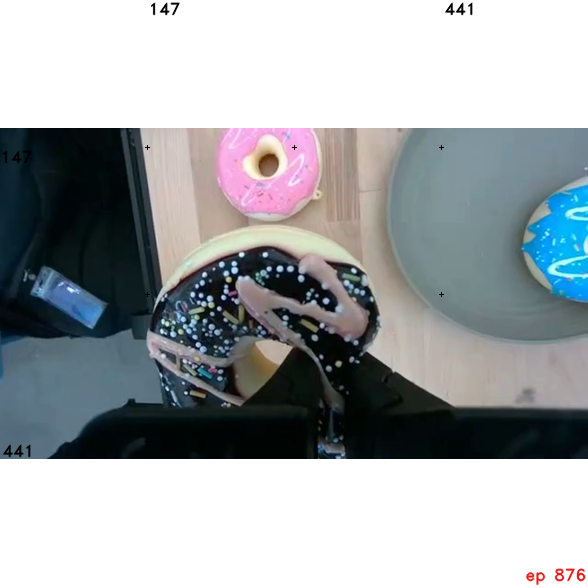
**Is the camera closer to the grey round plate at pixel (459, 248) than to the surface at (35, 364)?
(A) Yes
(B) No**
A

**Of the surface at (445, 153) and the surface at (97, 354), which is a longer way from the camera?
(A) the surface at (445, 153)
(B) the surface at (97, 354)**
B

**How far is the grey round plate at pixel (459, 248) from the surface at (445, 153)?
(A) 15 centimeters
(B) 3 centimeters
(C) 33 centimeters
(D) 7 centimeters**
D

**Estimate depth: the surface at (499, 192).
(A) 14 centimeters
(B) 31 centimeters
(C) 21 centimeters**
C

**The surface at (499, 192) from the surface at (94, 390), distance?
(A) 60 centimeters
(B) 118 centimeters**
B

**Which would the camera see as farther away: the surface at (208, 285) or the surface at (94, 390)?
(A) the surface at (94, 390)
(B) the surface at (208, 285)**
A

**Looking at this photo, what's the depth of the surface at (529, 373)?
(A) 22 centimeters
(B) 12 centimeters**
A

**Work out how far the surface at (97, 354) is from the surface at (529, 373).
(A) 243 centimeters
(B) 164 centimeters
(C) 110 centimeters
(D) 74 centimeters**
C

